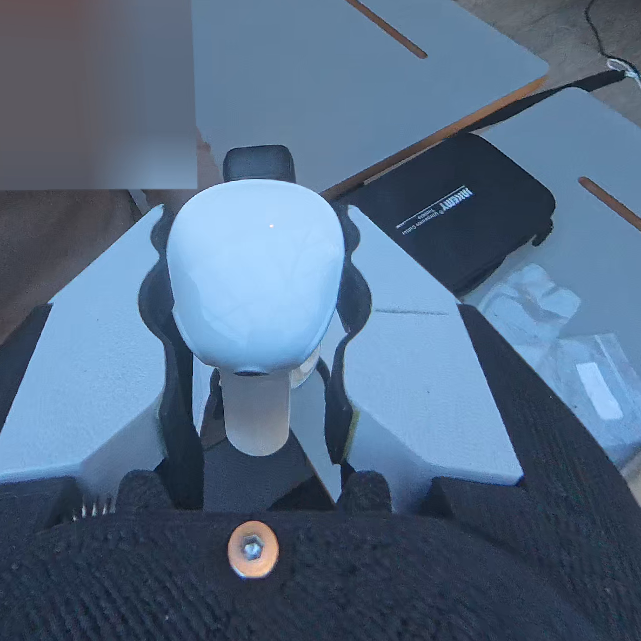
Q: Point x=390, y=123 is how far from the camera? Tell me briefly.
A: About 709 mm.
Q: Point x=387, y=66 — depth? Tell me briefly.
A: About 762 mm.
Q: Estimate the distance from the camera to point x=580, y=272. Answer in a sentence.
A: It's about 663 mm away.
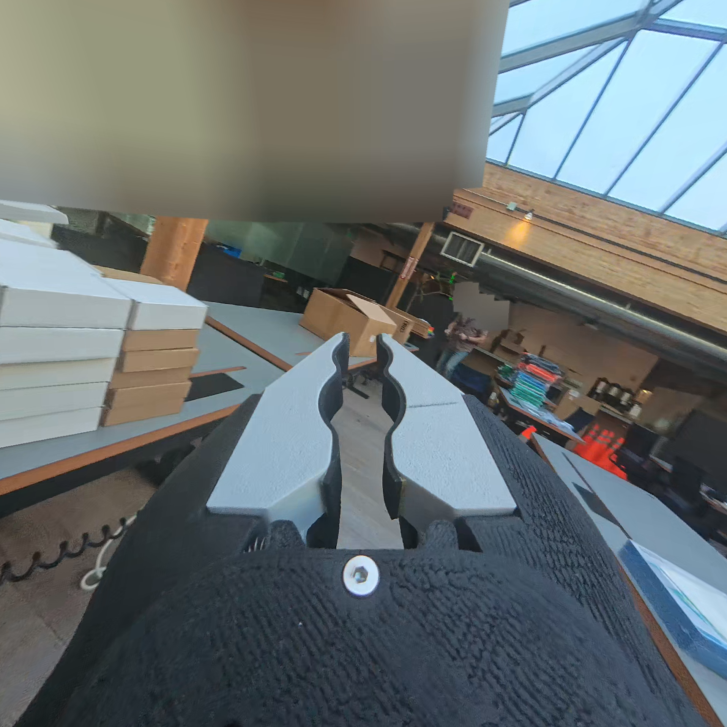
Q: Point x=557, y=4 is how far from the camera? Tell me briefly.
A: About 3382 mm.
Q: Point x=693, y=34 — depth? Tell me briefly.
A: About 3315 mm.
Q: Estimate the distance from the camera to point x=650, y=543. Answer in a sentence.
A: It's about 1111 mm away.
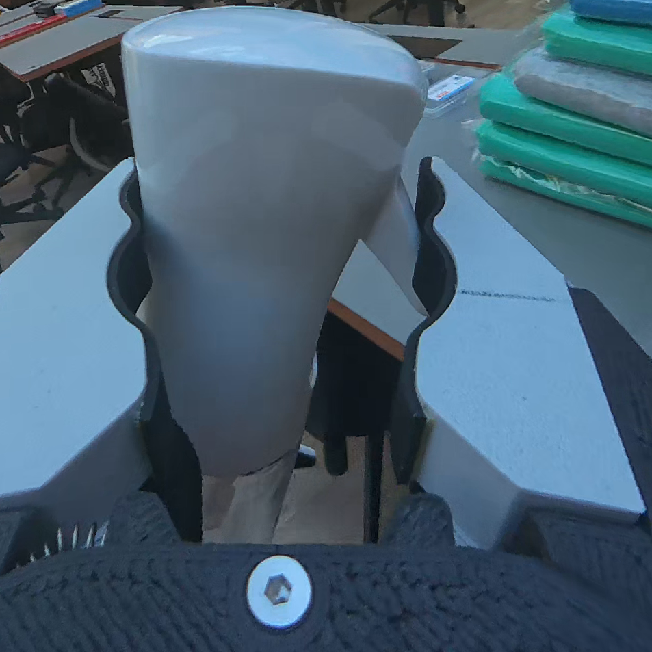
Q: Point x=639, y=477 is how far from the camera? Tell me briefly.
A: About 71 mm.
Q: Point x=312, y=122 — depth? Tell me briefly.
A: About 95 mm.
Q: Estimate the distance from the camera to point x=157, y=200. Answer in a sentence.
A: It's about 108 mm away.
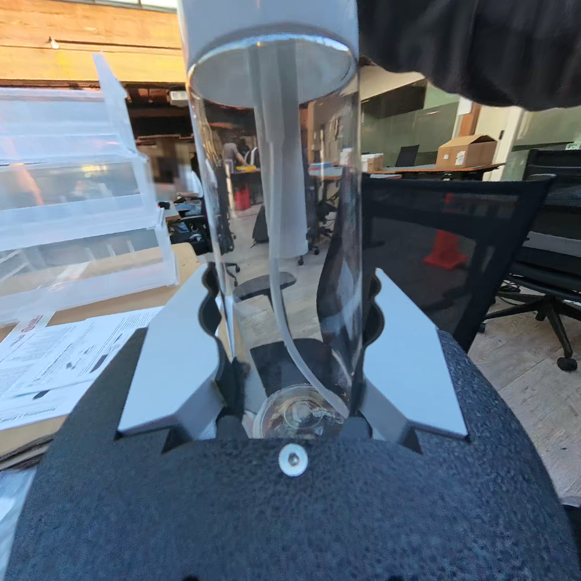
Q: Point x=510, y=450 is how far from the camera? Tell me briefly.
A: About 55 mm.
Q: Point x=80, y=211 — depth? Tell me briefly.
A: About 549 mm.
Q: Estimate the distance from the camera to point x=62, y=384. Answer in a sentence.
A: It's about 407 mm away.
